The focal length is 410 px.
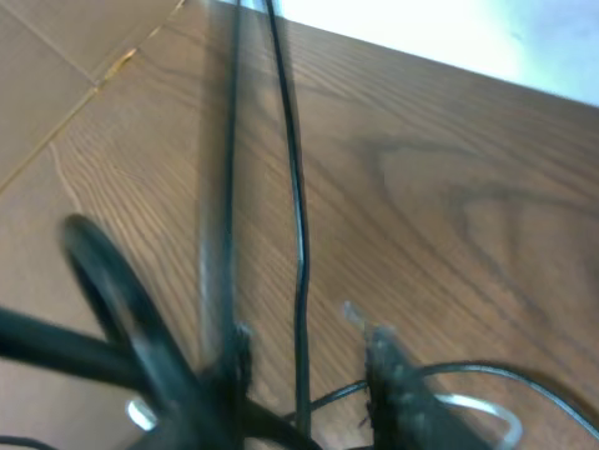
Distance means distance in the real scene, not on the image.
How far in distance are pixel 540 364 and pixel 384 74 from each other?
0.27 m

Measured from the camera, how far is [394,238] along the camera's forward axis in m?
0.29

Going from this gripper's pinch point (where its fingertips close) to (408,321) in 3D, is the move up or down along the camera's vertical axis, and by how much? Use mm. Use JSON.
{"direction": "down", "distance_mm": 27}

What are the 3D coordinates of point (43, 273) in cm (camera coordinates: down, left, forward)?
(5.7, 30.6, 48.1)

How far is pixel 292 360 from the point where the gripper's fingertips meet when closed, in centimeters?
19.3

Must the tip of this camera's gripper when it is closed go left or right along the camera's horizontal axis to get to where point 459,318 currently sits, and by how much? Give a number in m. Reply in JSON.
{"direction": "right", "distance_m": 0.096}

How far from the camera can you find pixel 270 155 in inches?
15.43

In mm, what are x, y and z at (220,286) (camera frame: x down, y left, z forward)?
(52, 67, 342)

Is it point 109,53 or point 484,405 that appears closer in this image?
point 484,405

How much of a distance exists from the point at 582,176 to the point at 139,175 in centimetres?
43.7

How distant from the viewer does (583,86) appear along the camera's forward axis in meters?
0.26

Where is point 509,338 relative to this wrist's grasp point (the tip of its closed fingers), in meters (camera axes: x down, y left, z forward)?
(0.029, -0.117, 0.130)

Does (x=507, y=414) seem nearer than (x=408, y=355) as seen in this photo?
Yes

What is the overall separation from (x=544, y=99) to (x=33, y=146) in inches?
28.14

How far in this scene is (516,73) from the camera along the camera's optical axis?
29.3cm

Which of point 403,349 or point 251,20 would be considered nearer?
point 403,349

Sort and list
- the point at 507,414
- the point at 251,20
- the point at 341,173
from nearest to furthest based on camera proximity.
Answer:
the point at 507,414 → the point at 341,173 → the point at 251,20

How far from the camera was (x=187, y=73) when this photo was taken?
554 millimetres

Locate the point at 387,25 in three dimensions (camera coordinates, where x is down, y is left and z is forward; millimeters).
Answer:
(-179, -79, 361)

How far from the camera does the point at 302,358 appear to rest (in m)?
0.28

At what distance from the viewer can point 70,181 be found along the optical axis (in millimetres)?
558

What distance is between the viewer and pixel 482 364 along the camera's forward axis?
0.737 ft

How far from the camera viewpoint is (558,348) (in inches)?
8.35

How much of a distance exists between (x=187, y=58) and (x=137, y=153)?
0.17 m

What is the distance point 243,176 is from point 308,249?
0.12 m

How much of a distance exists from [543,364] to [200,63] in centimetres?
52.1

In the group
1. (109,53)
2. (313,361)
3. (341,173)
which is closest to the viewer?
(313,361)
